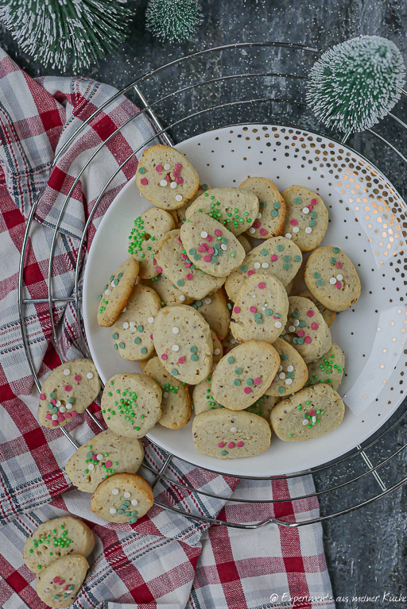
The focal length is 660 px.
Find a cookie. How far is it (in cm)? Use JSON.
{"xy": [184, 343], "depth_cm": 41.4}
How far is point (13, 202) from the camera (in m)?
0.470
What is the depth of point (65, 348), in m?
0.465
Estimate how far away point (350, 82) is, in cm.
37.5
